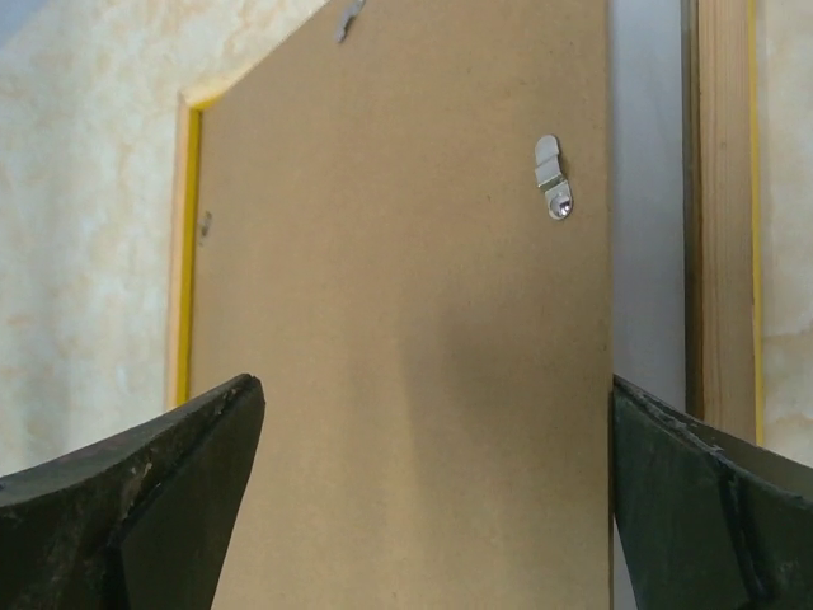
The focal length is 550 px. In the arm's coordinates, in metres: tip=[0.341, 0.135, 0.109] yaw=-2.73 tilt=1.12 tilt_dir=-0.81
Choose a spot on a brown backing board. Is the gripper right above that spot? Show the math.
Brown backing board: at (402, 295)
Where the gripper would land: (478, 385)
Gap right in the picture: about -0.036 m
Gap up in the picture: about 0.032 m
Picture right, in the arm's axes = (cos(yaw), sin(yaw)) = (cos(-2.73), sin(-2.73)) = (-0.916, -0.400)
Picture up, in the arm's axes = (-sin(yaw), cos(yaw)) = (0.400, -0.916)
Move = gap right * picture right + gap up * picture up = -0.036 * (-0.916, -0.400) + 0.032 * (0.400, -0.916) = (0.046, -0.015) m
New position = tip + move = (0.341, 0.135) + (0.046, -0.015) = (0.387, 0.120) m
Distance to move = sqrt(0.046^2 + (-0.015)^2) = 0.048 m
Lined up (within 0.02 m)? 0.048 >= 0.02, so no
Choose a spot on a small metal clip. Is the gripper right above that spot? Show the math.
Small metal clip: at (554, 187)
Where the gripper would land: (478, 385)
Gap right in the picture: about 0.031 m
Gap up in the picture: about 0.055 m
Picture right, in the arm's axes = (cos(yaw), sin(yaw)) = (cos(-2.73), sin(-2.73)) = (-0.916, -0.400)
Picture up, in the arm's axes = (-sin(yaw), cos(yaw)) = (0.400, -0.916)
Move = gap right * picture right + gap up * picture up = 0.031 * (-0.916, -0.400) + 0.055 * (0.400, -0.916) = (-0.006, -0.063) m
New position = tip + move = (0.341, 0.135) + (-0.006, -0.063) = (0.335, 0.072) m
Distance to move = sqrt((-0.006)^2 + (-0.063)^2) = 0.063 m
Lined up (within 0.02 m)? 0.063 >= 0.02, so no
